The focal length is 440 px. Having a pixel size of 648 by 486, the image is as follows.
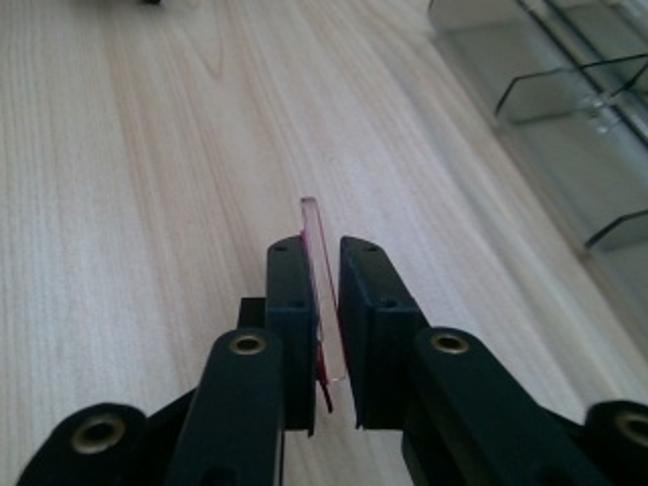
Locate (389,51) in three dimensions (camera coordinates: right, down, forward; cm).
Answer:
(2.9, -8.6, 20.1)

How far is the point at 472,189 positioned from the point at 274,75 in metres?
0.093

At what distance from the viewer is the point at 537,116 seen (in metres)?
0.183

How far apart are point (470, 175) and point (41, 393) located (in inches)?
6.26

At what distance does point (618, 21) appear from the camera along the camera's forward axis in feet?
0.744

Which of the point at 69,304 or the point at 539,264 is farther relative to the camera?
the point at 539,264

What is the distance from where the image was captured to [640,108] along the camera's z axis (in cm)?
19.5

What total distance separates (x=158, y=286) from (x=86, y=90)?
0.095 metres

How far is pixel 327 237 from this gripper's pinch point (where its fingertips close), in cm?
3.7

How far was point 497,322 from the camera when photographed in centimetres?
14.2

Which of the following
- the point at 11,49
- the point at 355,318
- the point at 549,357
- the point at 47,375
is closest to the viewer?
the point at 355,318

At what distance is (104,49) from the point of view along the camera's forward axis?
18.2 centimetres

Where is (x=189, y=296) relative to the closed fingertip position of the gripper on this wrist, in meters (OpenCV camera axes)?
(-0.040, 0.010, 0.021)

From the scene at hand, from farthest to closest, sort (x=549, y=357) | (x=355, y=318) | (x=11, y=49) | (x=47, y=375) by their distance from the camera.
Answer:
(x=11, y=49) > (x=549, y=357) > (x=47, y=375) > (x=355, y=318)

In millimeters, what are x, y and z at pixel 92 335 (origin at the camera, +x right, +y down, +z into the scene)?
(-68, 27, 124)

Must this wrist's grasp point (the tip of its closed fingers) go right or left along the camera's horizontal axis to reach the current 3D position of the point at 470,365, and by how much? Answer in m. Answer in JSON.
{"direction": "right", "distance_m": 0.022}

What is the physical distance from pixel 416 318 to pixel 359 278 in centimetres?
1.4

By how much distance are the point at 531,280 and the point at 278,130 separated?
10.4 cm

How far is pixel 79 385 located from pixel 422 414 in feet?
0.314

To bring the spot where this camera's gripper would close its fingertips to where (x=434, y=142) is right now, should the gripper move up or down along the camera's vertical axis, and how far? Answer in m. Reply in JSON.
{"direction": "up", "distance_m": 0.046}

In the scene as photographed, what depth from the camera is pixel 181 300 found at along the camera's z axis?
5.22 inches

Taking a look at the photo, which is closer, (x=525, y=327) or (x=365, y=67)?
(x=525, y=327)

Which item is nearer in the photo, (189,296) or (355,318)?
(355,318)

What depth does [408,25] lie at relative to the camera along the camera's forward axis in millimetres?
212

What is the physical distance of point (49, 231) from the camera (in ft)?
0.451

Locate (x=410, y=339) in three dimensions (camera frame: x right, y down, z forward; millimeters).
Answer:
(14, 16, 75)

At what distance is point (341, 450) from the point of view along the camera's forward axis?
0.118 m
